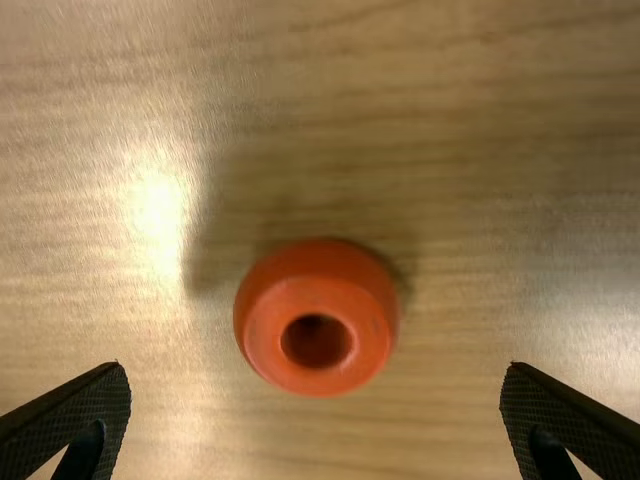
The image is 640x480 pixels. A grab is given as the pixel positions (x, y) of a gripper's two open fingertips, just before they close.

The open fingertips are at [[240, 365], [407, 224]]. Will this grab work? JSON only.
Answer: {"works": true}

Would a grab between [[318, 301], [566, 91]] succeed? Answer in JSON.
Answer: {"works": false, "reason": "finger_hits_object"}

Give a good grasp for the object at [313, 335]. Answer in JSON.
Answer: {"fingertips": [[201, 296], [435, 307]]}

